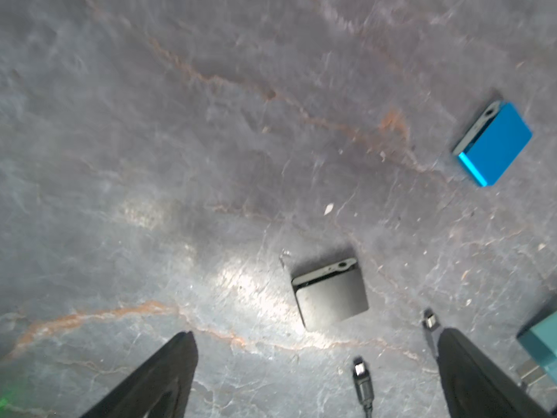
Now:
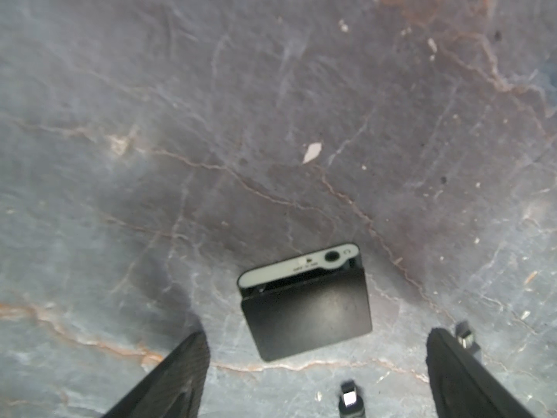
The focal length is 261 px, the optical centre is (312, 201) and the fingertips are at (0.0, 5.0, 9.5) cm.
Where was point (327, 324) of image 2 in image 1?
[342, 307]
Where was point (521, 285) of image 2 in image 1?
[459, 280]
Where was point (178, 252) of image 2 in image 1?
[259, 268]
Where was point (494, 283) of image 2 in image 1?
[442, 280]
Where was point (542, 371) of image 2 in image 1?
[493, 347]
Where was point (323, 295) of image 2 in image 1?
[339, 290]
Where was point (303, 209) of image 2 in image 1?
[325, 240]
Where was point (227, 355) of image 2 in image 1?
[281, 337]
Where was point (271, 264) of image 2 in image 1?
[309, 272]
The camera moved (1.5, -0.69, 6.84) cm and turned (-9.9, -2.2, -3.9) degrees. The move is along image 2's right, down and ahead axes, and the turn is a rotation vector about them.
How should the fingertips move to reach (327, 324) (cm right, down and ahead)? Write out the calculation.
In image 1: (342, 307)
Lens distortion: small
Without the rotation = (342, 307) rotated by (9.9, 2.2, 3.9) degrees = (345, 260)
Parallax in y = 260 - 324 = -64 px
Pixels from centre = 260 - 201 = 59 px
Depth = (focal length * move down - pixels from centre * move ahead) / parallax = (261 * (-0.69) - 59 * 6.84) / (-64) = (-180.09 - 403.56) / (-64) = -583.65 / (-64) = 9.1 cm
Right of the camera ≈ 0.5 cm
Down from the camera ≈ 4.1 cm
From the fingertips = (right, down, depth) - fingertips = (0.5, 4.1, 9.1) - (0.0, 5.0, 9.5) = (0.5, -0.9, -0.4) cm
Between the fingers? maybe
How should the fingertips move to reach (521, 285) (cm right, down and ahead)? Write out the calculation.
In image 1: (459, 280)
Lens distortion: small
Without the rotation = (459, 280) rotated by (9.9, 2.2, 3.9) degrees = (462, 244)
Parallax in x = 462 - 521 = -59 px
Pixels from centre = 462 - 312 = 150 px
Depth = (focal length * move right - pixels from centre * move ahead) / parallax = (261 * 1.5 - 150 * 6.84) / (-59) = (391.5 - 1026) / (-59) = -634.5 / (-59) = 10.8 cm
Right of the camera ≈ 8.6 cm
Down from the camera ≈ 3.3 cm
From the fingertips = (right, down, depth) - fingertips = (8.6, 3.3, 10.8) - (0.0, 5.0, 9.5) = (8.6, -1.7, 1.3) cm
Between the fingers? no
